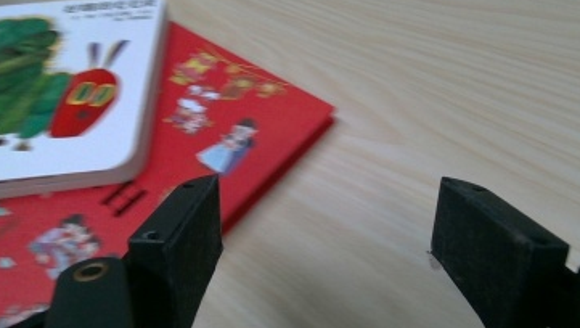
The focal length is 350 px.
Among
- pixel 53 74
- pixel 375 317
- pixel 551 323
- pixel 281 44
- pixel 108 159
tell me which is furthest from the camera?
pixel 281 44

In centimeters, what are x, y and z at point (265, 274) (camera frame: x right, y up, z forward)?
(-0.9, -4.1, 13.0)

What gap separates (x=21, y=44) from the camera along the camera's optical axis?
0.18 metres

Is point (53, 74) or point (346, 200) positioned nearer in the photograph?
point (346, 200)

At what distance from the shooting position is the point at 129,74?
0.17 meters

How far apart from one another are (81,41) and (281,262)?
156 millimetres

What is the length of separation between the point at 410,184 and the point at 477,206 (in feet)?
0.23

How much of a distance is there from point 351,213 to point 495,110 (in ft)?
0.29

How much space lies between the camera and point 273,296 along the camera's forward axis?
0.12m

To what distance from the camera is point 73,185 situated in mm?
143

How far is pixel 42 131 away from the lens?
0.15m

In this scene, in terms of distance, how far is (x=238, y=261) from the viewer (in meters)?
0.13

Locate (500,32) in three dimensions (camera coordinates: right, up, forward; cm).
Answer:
(11.8, 7.4, 19.5)

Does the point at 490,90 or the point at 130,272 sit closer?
the point at 130,272

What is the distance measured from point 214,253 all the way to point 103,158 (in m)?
0.08

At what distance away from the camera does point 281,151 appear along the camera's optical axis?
148 mm

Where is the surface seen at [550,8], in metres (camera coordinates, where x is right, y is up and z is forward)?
(0.152, 0.090, 0.203)

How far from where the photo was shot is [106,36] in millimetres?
185

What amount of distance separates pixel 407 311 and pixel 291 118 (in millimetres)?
91

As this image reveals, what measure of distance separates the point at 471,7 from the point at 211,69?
0.16 m

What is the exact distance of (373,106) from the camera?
173 millimetres

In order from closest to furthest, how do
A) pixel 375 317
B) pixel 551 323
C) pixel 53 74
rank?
pixel 551 323 < pixel 375 317 < pixel 53 74

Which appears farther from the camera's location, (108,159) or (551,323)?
(108,159)
